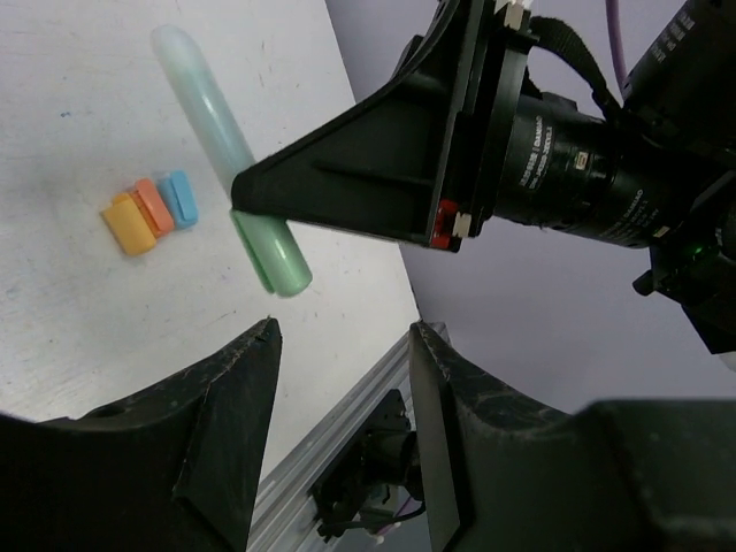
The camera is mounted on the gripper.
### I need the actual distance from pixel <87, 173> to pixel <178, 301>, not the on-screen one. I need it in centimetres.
11.7 centimetres.

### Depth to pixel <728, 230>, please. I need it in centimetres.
18.9 centimetres.

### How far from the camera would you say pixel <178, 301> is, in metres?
0.373 metres.

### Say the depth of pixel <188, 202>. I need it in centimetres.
37.2 centimetres.

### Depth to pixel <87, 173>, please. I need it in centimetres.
32.5 centimetres.

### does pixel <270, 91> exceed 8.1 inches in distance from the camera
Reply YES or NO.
YES.

